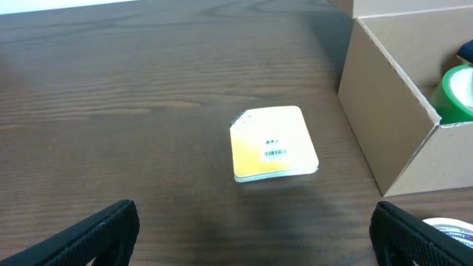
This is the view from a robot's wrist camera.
Q: How far should the end effector advance along its axis to be level with the green tape roll?
A: In the pointing direction, the distance still to close between the jaws and the green tape roll is 18.6 centimeters.
Q: The green tape roll sideways from the fingers: how far?
A: The side-to-side move that centers the gripper on the green tape roll is 22.5 centimeters right.
